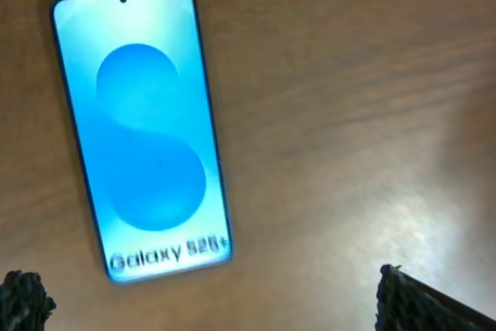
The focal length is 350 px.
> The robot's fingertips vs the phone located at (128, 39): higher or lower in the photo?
lower
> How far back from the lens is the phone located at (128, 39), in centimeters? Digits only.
18.4
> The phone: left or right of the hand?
left
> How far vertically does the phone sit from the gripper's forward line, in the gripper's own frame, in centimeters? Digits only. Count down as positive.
-5.1
